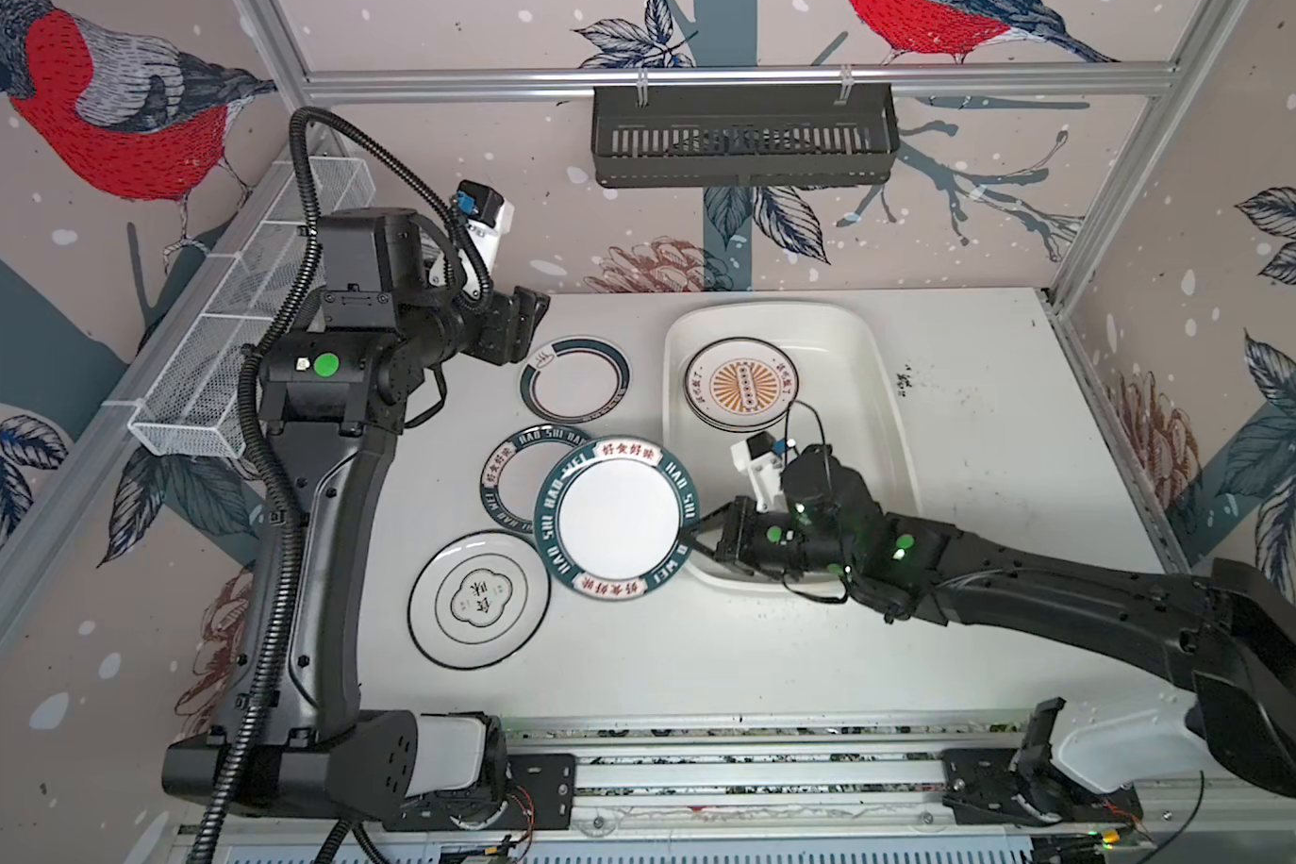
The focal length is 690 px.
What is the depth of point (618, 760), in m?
0.78
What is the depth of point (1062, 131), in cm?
103.2
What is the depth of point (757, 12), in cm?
90.8
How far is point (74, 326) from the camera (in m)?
0.63
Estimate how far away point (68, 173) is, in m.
0.63
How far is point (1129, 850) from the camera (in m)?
0.70
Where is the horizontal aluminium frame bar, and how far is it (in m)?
(442, 86), 0.901 m
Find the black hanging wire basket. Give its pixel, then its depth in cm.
(647, 136), 95.8 cm
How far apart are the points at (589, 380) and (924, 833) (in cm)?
74.0
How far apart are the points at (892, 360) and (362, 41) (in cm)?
90.7
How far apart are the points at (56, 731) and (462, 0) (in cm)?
88.7
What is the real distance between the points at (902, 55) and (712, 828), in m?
0.98
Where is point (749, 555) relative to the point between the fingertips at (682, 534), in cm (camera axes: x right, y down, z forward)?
6.8, 0.0, -8.0
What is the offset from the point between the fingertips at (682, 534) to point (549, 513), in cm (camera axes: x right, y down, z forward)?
-14.6, -2.2, 0.3
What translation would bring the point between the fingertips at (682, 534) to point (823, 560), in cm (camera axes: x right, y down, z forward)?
13.5, -0.4, -11.1
